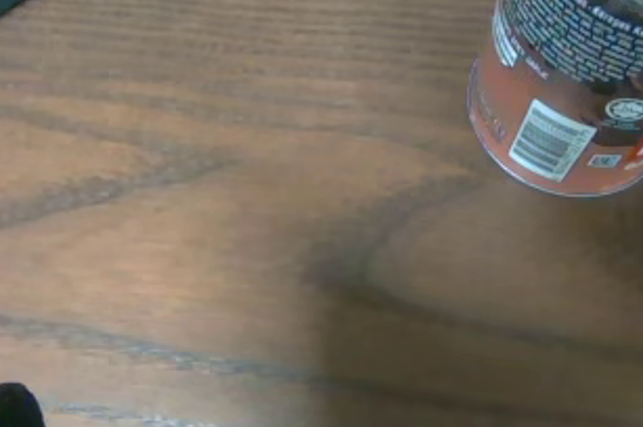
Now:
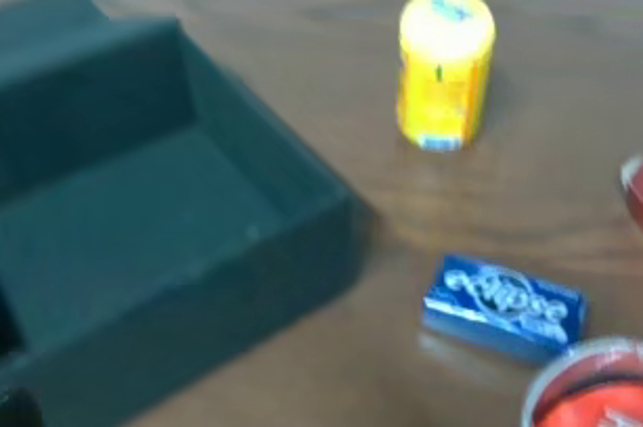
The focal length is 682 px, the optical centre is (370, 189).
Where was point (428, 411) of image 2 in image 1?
out of view
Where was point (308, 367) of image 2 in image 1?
out of view
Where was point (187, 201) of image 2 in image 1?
out of view
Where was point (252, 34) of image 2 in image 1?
out of view
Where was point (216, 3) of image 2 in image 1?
out of view
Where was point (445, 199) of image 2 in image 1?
out of view
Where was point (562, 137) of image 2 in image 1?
out of view
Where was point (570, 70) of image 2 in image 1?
out of view
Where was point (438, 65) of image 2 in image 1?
out of view
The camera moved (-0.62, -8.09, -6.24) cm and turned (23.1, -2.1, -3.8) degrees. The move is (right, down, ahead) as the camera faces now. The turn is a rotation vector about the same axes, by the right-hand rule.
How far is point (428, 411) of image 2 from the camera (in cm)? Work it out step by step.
Same point in image 1: out of view, so can't triangulate
Estimated depth ≈ 32.4 cm
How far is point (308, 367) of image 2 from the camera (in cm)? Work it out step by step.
Same point in image 1: out of view, so can't triangulate
Estimated depth ≈ 33.9 cm
